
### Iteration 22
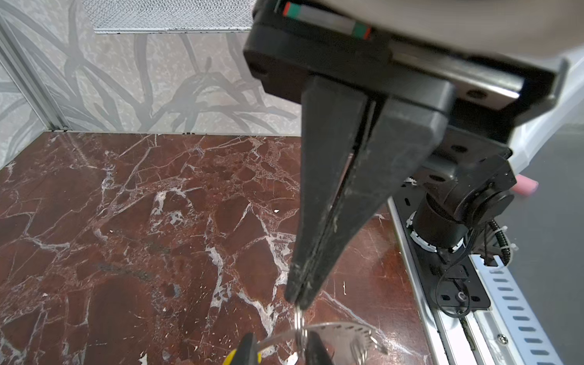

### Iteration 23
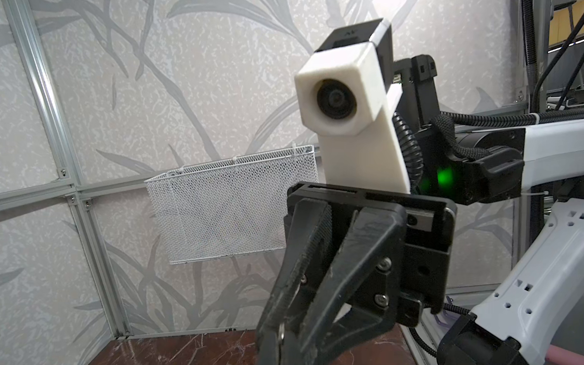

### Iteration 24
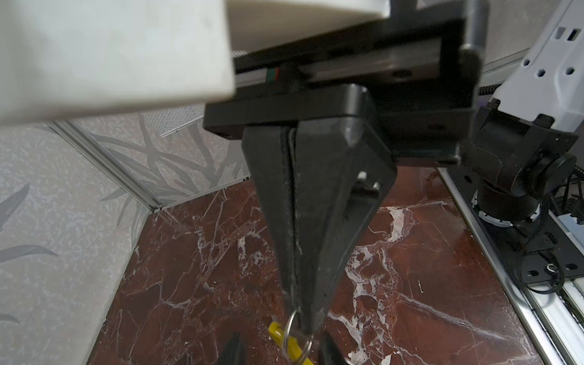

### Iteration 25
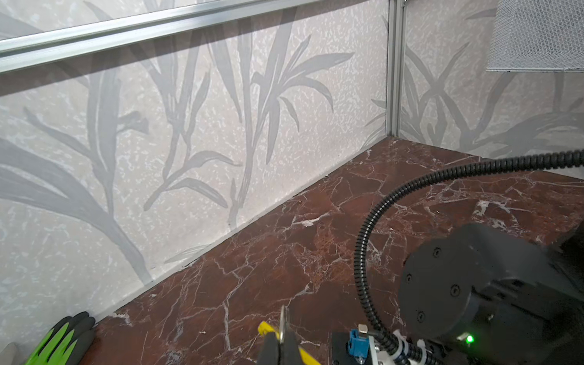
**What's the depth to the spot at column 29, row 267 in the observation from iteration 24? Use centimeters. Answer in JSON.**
{"estimate_cm": 47.3}

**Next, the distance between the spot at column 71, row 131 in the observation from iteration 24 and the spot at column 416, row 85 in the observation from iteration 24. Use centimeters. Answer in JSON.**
{"estimate_cm": 76.9}

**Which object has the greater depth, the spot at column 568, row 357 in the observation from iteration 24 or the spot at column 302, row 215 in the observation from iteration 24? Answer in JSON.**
{"estimate": "spot at column 568, row 357 in the observation from iteration 24"}

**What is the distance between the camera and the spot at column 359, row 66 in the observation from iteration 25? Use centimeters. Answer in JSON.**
{"estimate_cm": 74.1}

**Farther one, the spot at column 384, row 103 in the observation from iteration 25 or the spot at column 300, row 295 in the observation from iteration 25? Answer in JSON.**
{"estimate": "spot at column 384, row 103 in the observation from iteration 25"}

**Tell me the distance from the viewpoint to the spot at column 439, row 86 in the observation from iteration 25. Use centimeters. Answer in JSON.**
{"estimate_cm": 75.0}

